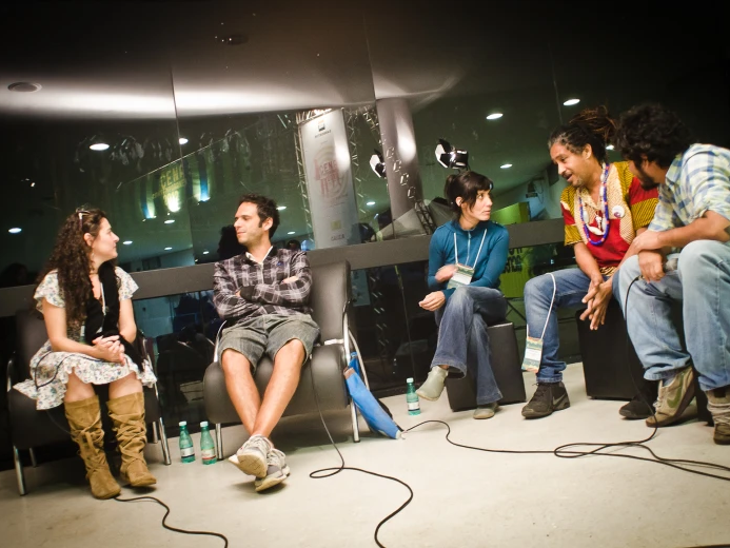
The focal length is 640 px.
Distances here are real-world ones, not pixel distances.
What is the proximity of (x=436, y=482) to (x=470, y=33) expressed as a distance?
129 inches

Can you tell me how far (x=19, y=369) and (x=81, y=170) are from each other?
49.1 inches

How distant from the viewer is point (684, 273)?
7.30ft

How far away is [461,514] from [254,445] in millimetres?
900

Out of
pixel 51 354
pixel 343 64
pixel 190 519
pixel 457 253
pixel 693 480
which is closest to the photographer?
pixel 693 480

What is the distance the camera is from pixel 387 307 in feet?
14.1

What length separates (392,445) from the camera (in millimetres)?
2886

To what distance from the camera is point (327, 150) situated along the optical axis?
4209mm

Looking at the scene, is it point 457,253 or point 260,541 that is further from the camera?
point 457,253

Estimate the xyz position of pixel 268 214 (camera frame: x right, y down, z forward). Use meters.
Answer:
(-0.54, -0.33, 3.60)

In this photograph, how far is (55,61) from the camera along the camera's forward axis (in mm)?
3849

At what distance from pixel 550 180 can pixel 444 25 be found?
1.28m

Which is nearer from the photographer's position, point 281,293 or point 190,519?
point 190,519

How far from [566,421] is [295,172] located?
2308 mm

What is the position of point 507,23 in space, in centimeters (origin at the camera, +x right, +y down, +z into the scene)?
(99, -174, 446)

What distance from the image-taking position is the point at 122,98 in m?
3.94

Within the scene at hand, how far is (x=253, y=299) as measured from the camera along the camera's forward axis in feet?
10.7

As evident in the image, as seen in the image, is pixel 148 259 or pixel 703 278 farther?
pixel 148 259

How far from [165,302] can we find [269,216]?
3.02ft

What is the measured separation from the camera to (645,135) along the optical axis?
93.3 inches

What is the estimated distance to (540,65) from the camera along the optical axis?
14.7ft

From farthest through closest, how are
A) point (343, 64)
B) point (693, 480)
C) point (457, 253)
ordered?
point (343, 64), point (457, 253), point (693, 480)

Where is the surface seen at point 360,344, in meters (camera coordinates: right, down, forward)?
(-0.03, 0.47, 4.27)
